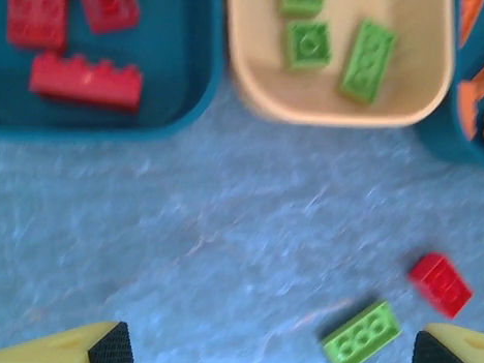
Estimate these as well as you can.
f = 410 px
The longest side of the red lego @ 435,277 is approximately 5.3 centimeters.
The red lego @ 435,277 measures 3.5 centimeters across.
Between the red lego @ 435,277 and the square green brick @ 307,37, the distance is 22.1 centimeters.
